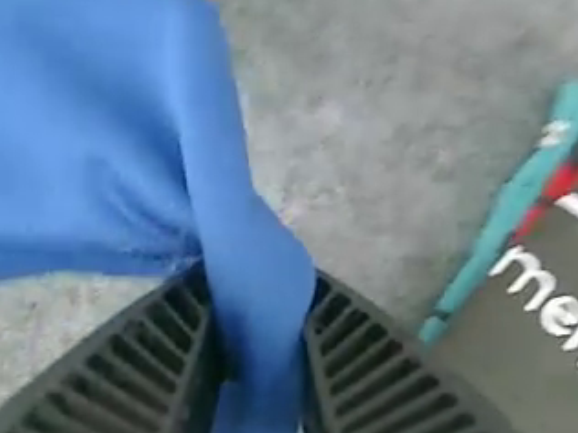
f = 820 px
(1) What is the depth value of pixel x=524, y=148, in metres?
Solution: 0.328 m
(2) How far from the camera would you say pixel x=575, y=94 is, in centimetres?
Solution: 31.9 cm
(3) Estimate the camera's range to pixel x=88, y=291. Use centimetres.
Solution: 29.9 cm
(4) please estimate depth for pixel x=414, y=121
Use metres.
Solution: 0.318 m
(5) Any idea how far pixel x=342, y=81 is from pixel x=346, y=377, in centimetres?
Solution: 21.6 cm
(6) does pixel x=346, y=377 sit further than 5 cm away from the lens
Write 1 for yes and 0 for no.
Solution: 1
